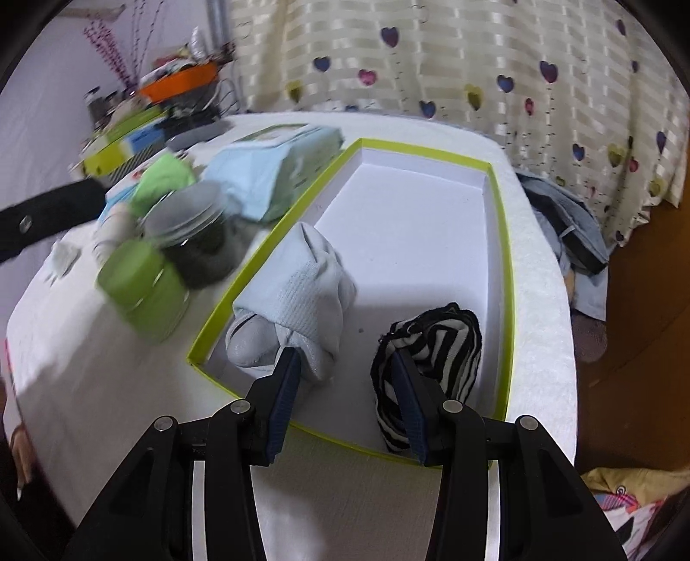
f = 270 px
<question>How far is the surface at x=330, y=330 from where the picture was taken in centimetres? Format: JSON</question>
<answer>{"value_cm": 12.9}</answer>
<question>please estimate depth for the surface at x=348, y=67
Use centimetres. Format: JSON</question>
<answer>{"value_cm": 50.8}</answer>
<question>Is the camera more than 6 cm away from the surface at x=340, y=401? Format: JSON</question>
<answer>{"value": true}</answer>
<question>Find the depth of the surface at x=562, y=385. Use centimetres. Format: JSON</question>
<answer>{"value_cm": 11.9}</answer>
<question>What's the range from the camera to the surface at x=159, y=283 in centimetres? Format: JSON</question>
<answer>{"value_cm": 14.3}</answer>
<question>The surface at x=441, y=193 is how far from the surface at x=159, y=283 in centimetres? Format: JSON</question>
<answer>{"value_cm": 26.3}</answer>
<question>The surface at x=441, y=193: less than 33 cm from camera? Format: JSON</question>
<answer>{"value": true}</answer>
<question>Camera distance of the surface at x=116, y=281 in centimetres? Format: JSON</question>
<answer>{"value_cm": 12.0}</answer>
